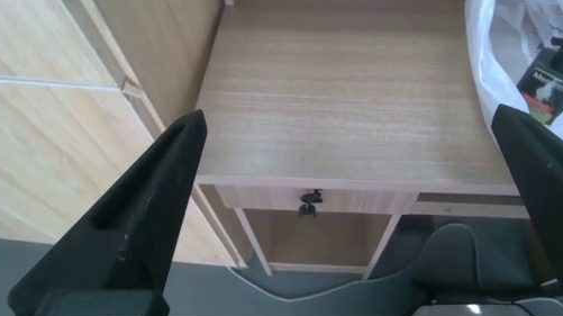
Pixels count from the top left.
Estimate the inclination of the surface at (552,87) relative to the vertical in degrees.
roughly 1 degree

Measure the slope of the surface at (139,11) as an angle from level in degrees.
roughly 89 degrees

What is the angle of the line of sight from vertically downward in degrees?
roughly 30 degrees

